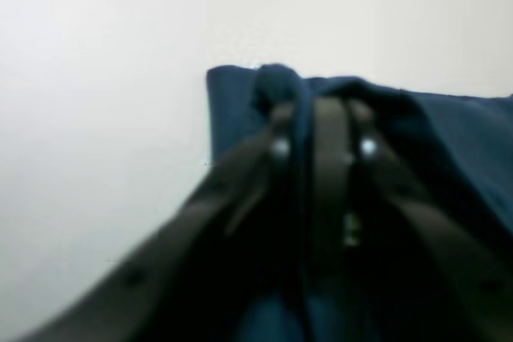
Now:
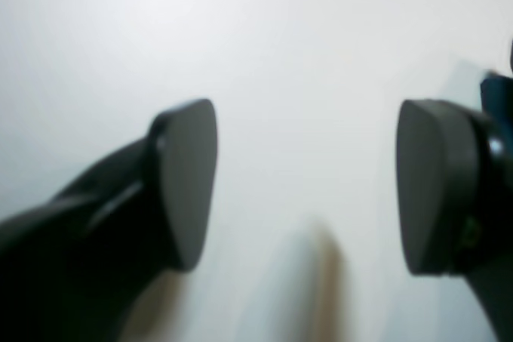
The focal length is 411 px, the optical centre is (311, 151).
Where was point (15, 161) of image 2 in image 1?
out of view
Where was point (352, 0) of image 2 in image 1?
[42, 68]
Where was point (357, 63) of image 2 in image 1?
[62, 162]
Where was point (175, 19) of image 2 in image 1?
out of view
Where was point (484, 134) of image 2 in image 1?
on the gripper
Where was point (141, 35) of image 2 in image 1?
out of view
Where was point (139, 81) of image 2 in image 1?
out of view
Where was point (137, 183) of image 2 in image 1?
on the gripper
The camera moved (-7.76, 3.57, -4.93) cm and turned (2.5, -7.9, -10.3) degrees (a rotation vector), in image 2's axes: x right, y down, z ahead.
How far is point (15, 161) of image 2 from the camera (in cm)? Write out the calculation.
Same point in image 1: out of view, so can't triangulate
Estimated depth ≈ 12.8 cm
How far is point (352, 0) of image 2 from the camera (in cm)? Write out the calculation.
Same point in image 1: (42, 68)
Lens distortion: small
Corrected for the turn = (42, 68) rotated by (-2.5, 7.9, 10.3) degrees = (134, 54)
Disparity in x = 134 − 352 = -218 px
Pixels from centre = 134 − 311 = -177 px
Depth = (focal length × move right − pixels from centre × move ahead) / disparity = (411 × (-7.76) − (-177) × (-4.93)) / (-218) = (-3189.36 − 872.61) / (-218) = -4061.97 / (-218) = 18.6 cm
